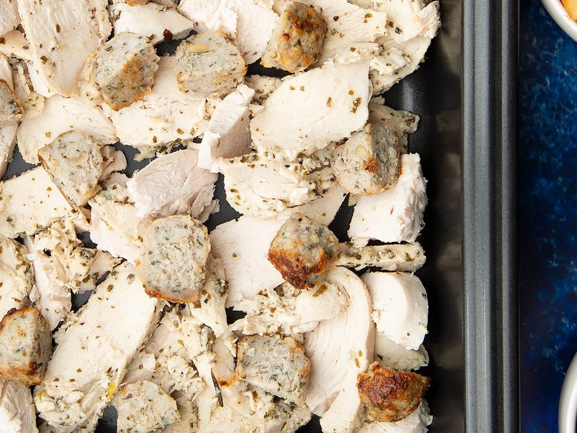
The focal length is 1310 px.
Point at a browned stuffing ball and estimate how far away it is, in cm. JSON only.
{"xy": [125, 69], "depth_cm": 55.1}
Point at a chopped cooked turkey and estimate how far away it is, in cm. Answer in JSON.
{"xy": [94, 355], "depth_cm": 56.6}
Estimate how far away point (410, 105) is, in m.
0.58
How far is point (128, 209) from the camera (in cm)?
56.9
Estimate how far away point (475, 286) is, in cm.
52.4
